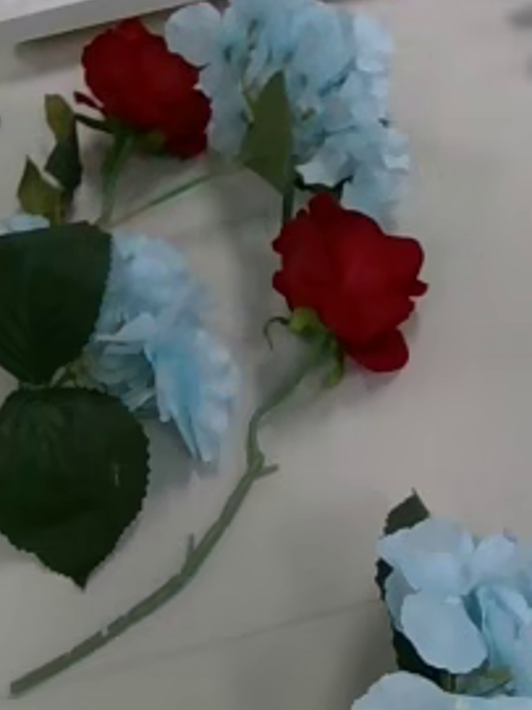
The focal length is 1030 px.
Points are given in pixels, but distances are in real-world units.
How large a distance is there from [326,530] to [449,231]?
211 mm

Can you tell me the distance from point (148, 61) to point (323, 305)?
9.18 inches

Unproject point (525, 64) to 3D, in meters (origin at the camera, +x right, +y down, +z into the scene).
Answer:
(0.173, -0.192, 0.703)

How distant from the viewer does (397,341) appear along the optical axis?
54.9 cm

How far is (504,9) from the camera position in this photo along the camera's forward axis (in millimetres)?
746

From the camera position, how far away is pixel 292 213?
1.997 ft

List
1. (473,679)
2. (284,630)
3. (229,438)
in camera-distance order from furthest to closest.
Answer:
(229,438), (284,630), (473,679)

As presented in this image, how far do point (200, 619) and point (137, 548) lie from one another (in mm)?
53

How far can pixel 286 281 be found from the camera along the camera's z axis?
54.1 cm

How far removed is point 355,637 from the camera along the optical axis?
460mm

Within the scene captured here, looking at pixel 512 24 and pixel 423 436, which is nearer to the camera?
pixel 423 436

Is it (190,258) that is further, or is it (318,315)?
(190,258)

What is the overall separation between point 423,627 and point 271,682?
4.73 inches

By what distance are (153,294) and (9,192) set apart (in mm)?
226

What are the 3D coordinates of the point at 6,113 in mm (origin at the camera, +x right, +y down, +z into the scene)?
(-184, -169, 765)

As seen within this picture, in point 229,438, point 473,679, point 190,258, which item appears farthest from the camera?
point 190,258

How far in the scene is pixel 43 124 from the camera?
2.456 ft

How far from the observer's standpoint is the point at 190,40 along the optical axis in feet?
2.237

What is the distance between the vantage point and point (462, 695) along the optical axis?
13.50 inches

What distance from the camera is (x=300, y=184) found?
0.609 metres

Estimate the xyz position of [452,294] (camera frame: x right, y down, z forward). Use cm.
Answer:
(10.5, -3.3, 58.4)

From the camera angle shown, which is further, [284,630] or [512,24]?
[512,24]

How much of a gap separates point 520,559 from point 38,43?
1.946ft
